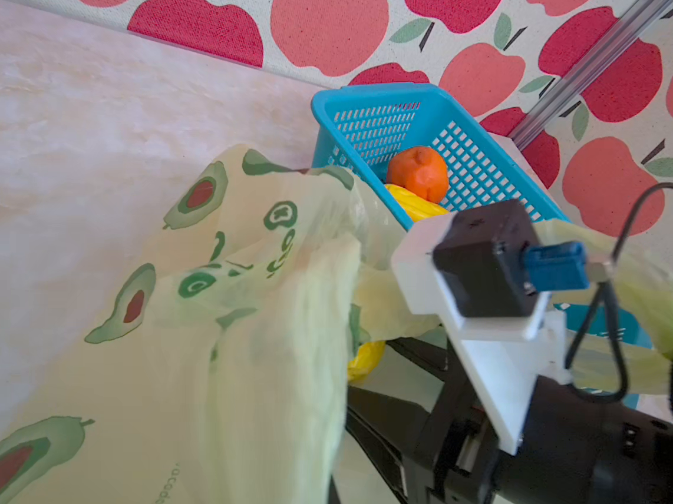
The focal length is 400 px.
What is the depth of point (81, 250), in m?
0.295
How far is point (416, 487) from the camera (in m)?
0.170
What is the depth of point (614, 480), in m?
0.143
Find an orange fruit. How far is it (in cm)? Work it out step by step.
Location: (419, 172)
Edge pixels: (393, 158), (448, 183)
Span in the image = √((448 − 393)² + (183 − 158)²) = 60 px
Actual span ≈ 6.4 cm
Distance from the camera = focal length × actual span ÷ span in the image = 400 × 6.4 ÷ 60 = 42.7 cm
